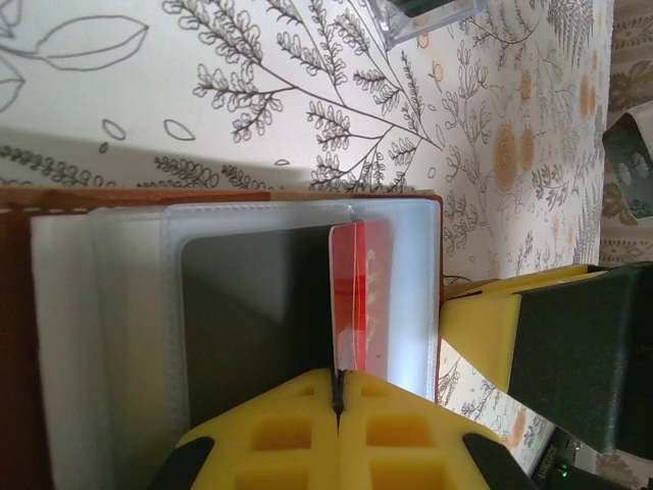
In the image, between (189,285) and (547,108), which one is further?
(547,108)

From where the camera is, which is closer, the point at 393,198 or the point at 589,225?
the point at 393,198

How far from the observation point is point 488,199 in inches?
8.50

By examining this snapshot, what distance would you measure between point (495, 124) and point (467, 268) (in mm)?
81

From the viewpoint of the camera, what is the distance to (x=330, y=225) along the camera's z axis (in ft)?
0.37

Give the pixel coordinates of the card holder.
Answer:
[15,357]

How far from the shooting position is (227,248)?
85mm

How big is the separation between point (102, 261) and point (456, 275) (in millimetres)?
162

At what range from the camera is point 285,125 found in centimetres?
10.6

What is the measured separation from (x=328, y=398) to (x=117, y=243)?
0.05m

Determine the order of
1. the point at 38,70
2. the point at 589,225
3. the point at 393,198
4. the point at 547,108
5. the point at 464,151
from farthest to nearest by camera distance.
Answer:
the point at 589,225 → the point at 547,108 → the point at 464,151 → the point at 393,198 → the point at 38,70

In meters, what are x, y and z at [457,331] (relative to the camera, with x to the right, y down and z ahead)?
(0.051, 0.034, 0.159)

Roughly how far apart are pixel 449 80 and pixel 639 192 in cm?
9.1

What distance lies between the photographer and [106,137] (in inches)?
2.93

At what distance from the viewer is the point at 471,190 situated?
0.20 meters

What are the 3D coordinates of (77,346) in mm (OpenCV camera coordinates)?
(-41, 16, 63)

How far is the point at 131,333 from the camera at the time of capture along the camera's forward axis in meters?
0.07

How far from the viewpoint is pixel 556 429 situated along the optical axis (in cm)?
38.9

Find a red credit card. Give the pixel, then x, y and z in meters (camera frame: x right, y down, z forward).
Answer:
[359,295], at (0.008, 0.014, 0.108)
